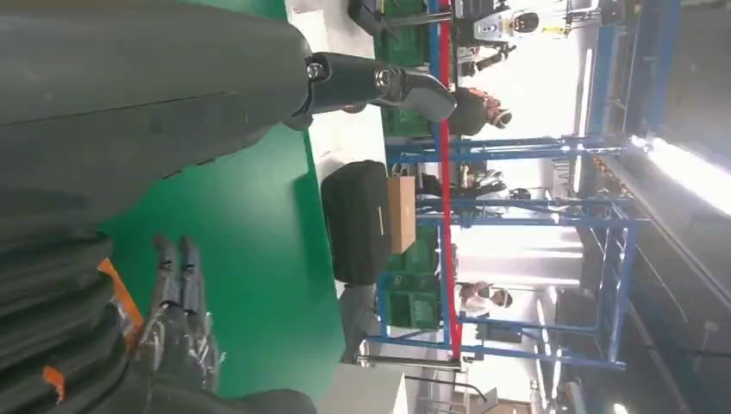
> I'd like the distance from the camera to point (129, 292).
Depth: 35.6 centimetres.
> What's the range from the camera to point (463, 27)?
That's 369.2 centimetres.
